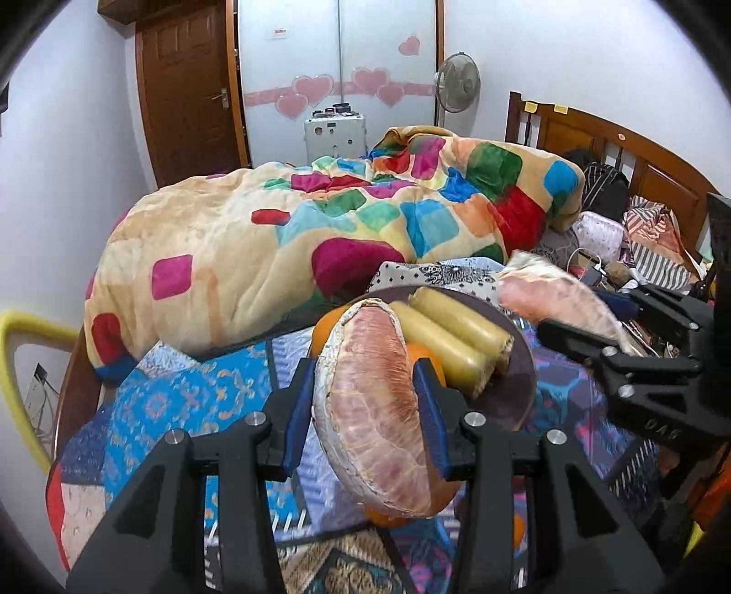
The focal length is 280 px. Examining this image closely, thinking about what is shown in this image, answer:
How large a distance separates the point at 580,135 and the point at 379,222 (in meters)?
1.230

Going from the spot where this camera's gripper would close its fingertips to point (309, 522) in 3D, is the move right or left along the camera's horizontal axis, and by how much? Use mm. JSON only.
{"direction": "left", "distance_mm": 38}

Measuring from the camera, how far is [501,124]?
1.375 meters

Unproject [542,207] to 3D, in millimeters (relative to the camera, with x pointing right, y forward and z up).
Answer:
(387, 512, 192)

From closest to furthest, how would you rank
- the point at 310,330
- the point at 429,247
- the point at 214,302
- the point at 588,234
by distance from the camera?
the point at 310,330
the point at 214,302
the point at 429,247
the point at 588,234

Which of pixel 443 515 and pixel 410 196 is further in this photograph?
pixel 410 196

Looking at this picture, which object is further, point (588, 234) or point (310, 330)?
point (588, 234)

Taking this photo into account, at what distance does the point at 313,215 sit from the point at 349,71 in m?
1.708

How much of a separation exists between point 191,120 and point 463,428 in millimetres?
2685

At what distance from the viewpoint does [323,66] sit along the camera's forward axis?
1406mm

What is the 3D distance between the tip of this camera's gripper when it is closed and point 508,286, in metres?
0.096

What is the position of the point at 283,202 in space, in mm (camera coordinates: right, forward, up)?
(-203, 638, 225)

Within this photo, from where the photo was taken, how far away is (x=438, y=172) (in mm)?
748

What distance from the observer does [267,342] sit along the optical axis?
0.900 feet

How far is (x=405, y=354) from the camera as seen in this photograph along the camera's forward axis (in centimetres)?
12.0

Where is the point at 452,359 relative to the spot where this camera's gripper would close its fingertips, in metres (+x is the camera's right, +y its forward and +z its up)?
(0.064, 0.070, -0.014)

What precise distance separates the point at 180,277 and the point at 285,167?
61.5cm

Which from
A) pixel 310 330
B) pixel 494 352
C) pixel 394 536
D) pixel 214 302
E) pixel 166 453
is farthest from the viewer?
pixel 214 302

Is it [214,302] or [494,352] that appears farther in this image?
[214,302]

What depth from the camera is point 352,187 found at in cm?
75.8

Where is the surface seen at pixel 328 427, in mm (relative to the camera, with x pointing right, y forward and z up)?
(-14, 96, -50)

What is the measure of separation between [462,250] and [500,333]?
332 millimetres

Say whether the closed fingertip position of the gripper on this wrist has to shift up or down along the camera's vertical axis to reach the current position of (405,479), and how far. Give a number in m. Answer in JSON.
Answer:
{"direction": "down", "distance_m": 0.031}

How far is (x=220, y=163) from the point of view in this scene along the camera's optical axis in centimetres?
202.9

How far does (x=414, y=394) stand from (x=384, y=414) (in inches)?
0.60

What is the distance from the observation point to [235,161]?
2074 mm

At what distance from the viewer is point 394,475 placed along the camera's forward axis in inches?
3.32
